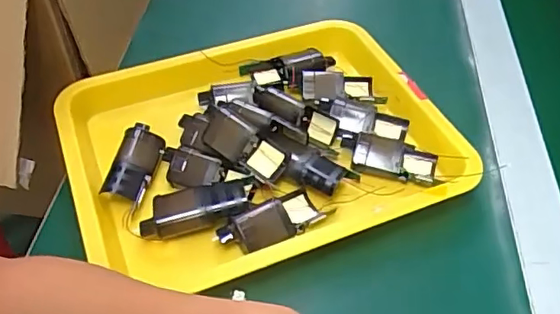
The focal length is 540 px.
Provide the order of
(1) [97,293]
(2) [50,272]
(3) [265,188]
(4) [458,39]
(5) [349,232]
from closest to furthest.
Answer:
(1) [97,293] < (2) [50,272] < (5) [349,232] < (3) [265,188] < (4) [458,39]

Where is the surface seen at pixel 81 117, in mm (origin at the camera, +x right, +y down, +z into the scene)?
(-197, -39, 540)

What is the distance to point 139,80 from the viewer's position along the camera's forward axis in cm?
55.4

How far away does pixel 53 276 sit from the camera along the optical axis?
30.7 centimetres

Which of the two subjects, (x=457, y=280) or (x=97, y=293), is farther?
(x=457, y=280)

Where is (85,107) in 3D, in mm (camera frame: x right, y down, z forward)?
(-192, -49, 540)

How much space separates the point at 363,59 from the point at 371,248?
222 millimetres

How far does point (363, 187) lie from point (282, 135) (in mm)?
87

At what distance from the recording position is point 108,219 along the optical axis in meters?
0.453

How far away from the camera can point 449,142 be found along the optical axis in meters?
0.488

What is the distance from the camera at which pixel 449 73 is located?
0.753 meters

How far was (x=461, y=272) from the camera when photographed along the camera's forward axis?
0.427m

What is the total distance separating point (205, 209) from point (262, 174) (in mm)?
64

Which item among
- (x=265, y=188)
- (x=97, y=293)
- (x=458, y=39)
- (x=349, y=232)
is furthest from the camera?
(x=458, y=39)

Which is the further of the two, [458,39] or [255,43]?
[458,39]

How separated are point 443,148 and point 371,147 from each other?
2.56 inches

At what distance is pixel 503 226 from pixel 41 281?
352 mm

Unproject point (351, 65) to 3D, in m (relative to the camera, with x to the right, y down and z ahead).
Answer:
(0.076, -0.097, 0.578)

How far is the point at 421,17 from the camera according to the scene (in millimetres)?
729

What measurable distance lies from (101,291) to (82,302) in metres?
0.011

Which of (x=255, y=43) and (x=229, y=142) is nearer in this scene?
(x=229, y=142)

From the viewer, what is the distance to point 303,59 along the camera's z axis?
57.9 centimetres

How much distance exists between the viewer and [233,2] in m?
0.764
